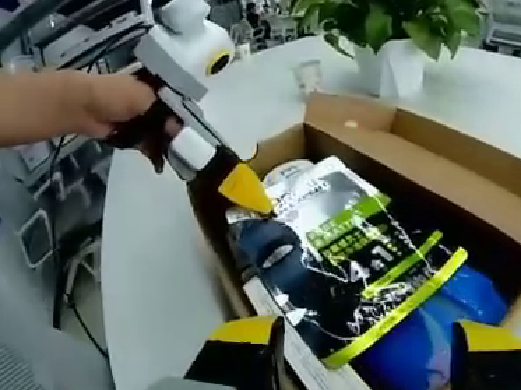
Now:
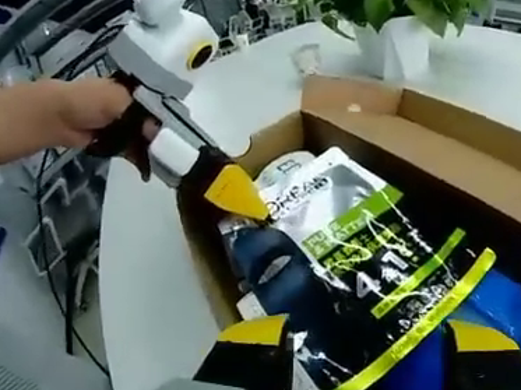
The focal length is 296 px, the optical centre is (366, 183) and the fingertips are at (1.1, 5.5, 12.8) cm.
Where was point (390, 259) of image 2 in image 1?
[378, 252]
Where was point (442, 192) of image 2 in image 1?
[426, 199]
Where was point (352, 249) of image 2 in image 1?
[347, 243]
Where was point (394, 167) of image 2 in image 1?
[386, 176]
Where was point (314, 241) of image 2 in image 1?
[314, 235]
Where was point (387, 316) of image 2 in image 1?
[375, 298]
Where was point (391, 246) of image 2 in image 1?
[380, 242]
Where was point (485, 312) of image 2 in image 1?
[457, 298]
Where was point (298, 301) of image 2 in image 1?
[298, 282]
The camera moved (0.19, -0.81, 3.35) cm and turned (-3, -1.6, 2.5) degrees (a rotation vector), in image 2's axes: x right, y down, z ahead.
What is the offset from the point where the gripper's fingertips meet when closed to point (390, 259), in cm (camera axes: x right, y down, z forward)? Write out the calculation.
In image 1: (378, 252)
Lens distortion: small
Corrected for the turn = (378, 252) rotated by (3, 1.6, -2.5) degrees = (389, 235)
Shift in y = 235 − 259 = -24 px
Pixels from centre = 235 − 183 = 52 px
Depth = (focal length × move down − pixels from centre × move ahead) / shift = (296 × (-0.81) − 52 × 3.35) / (-24) = (-239.76 − 174.2) / (-24) = -413.96 / (-24) = 17.2 cm
Right of the camera = (x − centre x) × depth / focal length = (390 − 366) × 17.2 / 296 = 1.4 cm
Down from the camera = (y − centre y) × depth / focal length = (259 − 183) × 17.2 / 296 = 4.4 cm
Offset = (right, down, depth) − fingertips = (1.4, 4.4, 17.2) − (1.1, 5.5, 12.8) = (0.3, -1.1, 4.4) cm
If I closed now, would that point be between the fingertips? no
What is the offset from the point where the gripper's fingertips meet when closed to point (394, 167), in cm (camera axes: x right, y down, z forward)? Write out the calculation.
In image 1: (386, 176)
Lens distortion: small
Corrected for the turn = (386, 176) rotated by (3, 1.6, -2.5) degrees = (394, 159)
Shift in y = 159 − 167 = -8 px, too small to triangulate
Depth by eye ≈ 21.3 cm
Right of the camera = (x − centre x) × depth / focal length = (394 − 366) × 21.3 / 296 = 2.0 cm
Down from the camera = (y − centre y) × depth / focal length = (167 − 183) × 21.3 / 296 = -1.2 cm
Offset = (right, down, depth) − fingertips = (2.0, -1.2, 21.3) − (1.1, 5.5, 12.8) = (0.9, -6.7, 8.5) cm
If I closed now, would that point be between the fingertips? no
